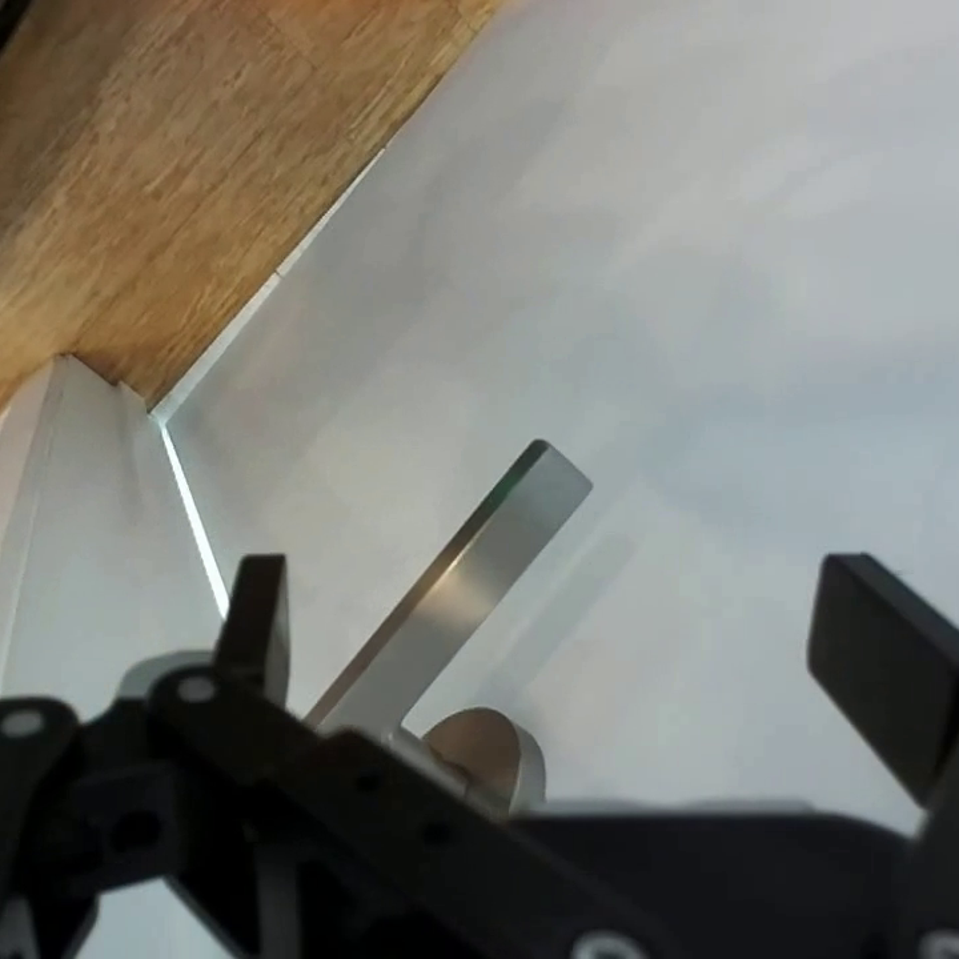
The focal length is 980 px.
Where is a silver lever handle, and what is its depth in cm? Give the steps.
Location: (474, 570)
Edges: (420, 576), (480, 625)
Size in the image = sqrt((480 - 420)^2 + (625 - 576)^2) = 77 px
Physical size: about 2.4 cm
Depth = focal length * physical size / size in the image = 980 * 2.4 / 77 = 30.5 cm
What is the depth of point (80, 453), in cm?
72.4
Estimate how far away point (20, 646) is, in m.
0.365
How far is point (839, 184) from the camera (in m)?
0.440
